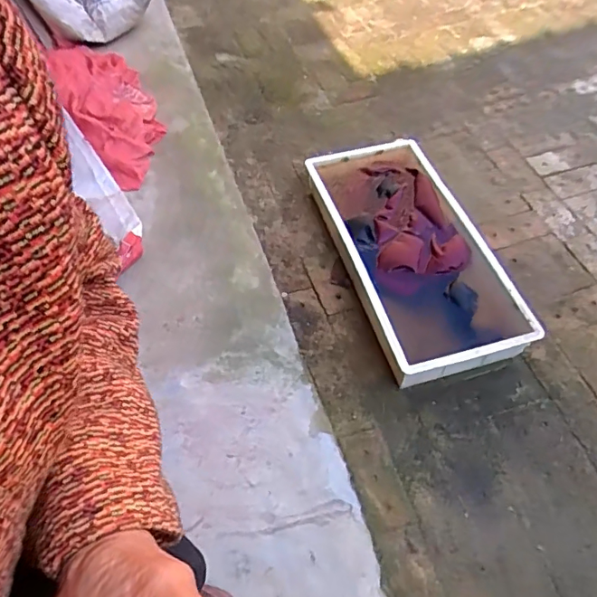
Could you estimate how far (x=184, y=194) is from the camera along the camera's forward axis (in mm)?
1673

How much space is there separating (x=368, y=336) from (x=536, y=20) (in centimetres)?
196.8

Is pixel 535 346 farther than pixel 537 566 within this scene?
Yes

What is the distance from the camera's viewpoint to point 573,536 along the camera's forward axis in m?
1.116

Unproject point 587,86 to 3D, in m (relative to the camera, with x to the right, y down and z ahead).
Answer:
(1.153, -0.846, 2.051)

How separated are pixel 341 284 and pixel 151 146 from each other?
824 millimetres

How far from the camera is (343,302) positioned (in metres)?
1.496

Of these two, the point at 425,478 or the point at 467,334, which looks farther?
the point at 467,334

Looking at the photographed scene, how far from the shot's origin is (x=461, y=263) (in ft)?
4.656

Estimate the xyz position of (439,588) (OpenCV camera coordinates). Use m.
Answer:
(0.290, 0.597, 1.060)

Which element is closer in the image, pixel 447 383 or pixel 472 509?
pixel 472 509

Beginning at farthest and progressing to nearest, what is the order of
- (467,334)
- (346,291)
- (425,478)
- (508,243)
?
(508,243), (346,291), (467,334), (425,478)

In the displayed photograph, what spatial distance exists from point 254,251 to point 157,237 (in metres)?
0.292

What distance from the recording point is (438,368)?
1.256 metres

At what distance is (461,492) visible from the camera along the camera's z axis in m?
1.187

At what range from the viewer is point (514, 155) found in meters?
1.936

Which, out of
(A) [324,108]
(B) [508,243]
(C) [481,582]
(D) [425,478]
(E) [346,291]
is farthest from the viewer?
(A) [324,108]

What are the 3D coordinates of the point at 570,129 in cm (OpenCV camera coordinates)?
(98.8, -61.3, 186.9)

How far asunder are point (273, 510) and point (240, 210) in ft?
2.925

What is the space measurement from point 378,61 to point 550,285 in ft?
4.437

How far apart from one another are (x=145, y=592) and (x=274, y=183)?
170.5 cm

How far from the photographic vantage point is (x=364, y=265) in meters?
1.465

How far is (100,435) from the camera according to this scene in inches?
10.98
